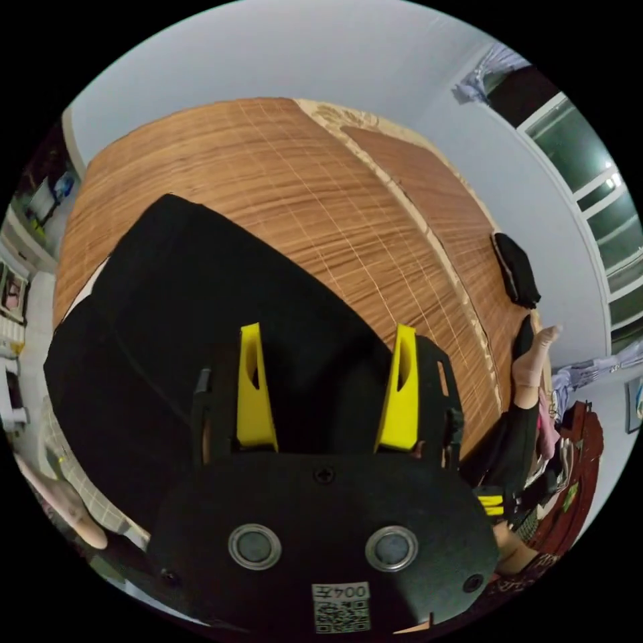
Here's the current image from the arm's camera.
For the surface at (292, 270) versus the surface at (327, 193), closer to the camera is the surface at (292, 270).
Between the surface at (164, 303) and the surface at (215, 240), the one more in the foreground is the surface at (164, 303).
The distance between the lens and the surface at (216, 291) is 22.2 centimetres.
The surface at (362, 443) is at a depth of 23.9 centimetres.
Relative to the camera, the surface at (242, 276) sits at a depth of 23.6 centimetres.
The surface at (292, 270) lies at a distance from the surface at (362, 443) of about 26.8 centimetres.
